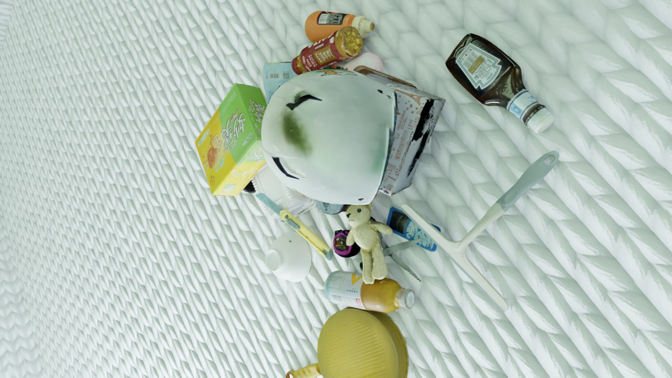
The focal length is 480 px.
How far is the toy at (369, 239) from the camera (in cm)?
90.1
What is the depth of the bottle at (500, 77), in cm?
76.3
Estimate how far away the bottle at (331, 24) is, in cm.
96.4
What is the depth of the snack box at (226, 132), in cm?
106.4
